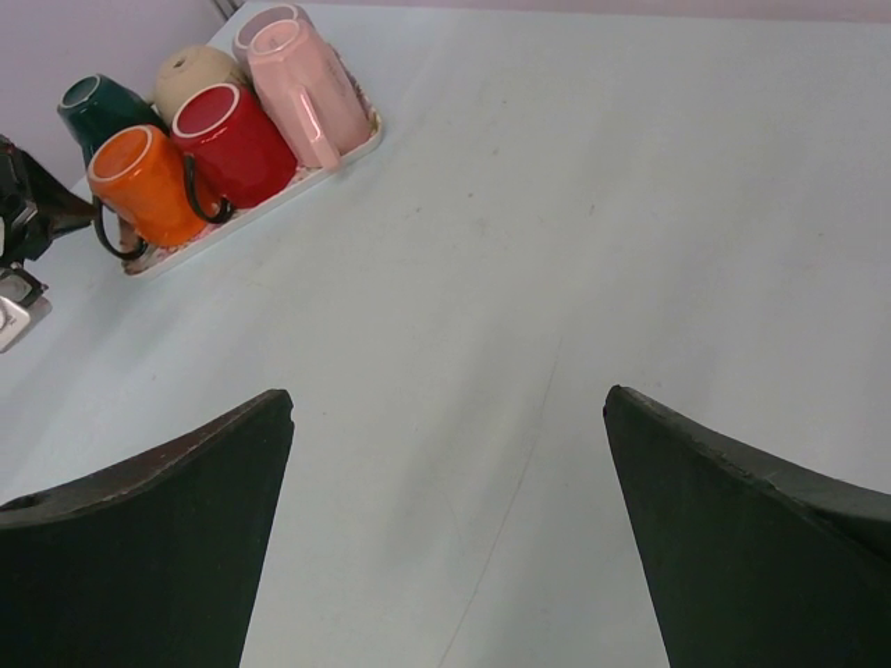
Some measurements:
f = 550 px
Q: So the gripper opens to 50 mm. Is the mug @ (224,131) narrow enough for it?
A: No
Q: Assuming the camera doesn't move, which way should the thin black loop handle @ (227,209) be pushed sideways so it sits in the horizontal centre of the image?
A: right
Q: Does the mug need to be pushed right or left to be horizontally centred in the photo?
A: right
